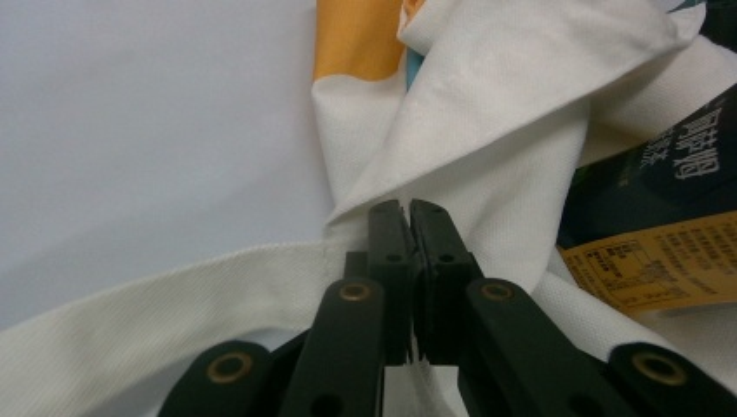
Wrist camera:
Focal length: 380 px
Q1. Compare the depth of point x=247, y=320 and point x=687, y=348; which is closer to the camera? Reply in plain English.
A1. That would be point x=247, y=320.

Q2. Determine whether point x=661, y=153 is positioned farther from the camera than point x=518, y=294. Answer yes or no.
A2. Yes

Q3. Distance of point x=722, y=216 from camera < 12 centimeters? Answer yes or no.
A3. Yes

